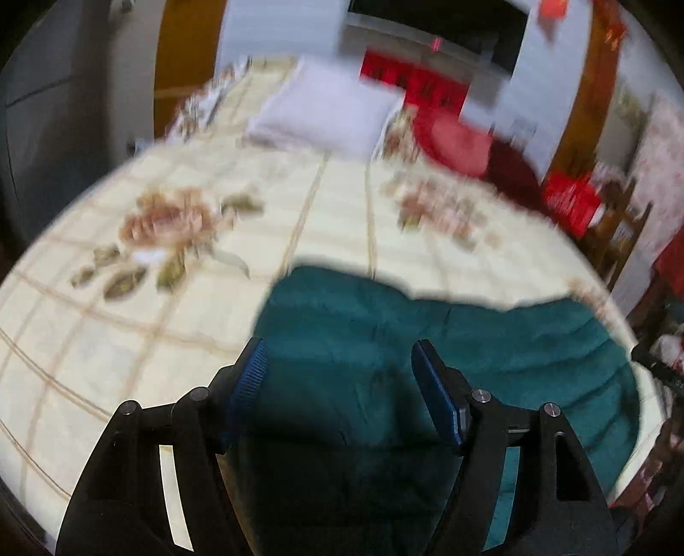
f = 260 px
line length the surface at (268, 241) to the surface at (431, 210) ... 35.4 cm
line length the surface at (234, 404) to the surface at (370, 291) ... 14.0 cm
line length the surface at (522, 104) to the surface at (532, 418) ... 144.0 cm
